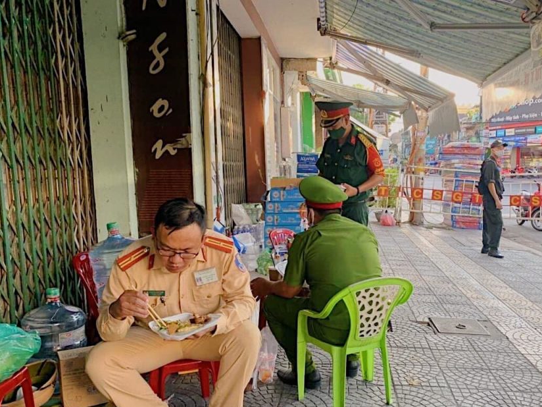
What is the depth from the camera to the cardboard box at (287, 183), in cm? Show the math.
Edge pixels: (270, 182), (299, 182)
Actual span across the line of sight: about 34.0 cm
Span in pixels = 299 - 270 = 29 px
Focal length: about 500 px
Depth = focal length * actual span / span in pixels = 500 * 34.0 / 29 = 586.2 cm
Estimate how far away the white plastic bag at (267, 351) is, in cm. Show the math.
Edge pixels: (268, 327), (260, 382)
Actual span across the line of sight: about 37.6 cm
Span in pixels = sqrt((268 - 260)^2 + (382 - 327)^2) = 56 px
Depth = focal length * actual span / span in pixels = 500 * 37.6 / 56 = 335.7 cm
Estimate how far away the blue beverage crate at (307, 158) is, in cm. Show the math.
Edge pixels: (296, 158), (318, 158)
Actual span across the line of sight: about 34.5 cm
Span in pixels = 318 - 296 = 22 px
Depth = focal length * actual span / span in pixels = 500 * 34.5 / 22 = 784.1 cm
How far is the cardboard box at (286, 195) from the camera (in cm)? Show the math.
Edge pixels: (268, 196), (301, 196)
Actual span across the line of sight: about 37.5 cm
Span in pixels = 301 - 268 = 33 px
Depth = focal length * actual span / span in pixels = 500 * 37.5 / 33 = 568.2 cm
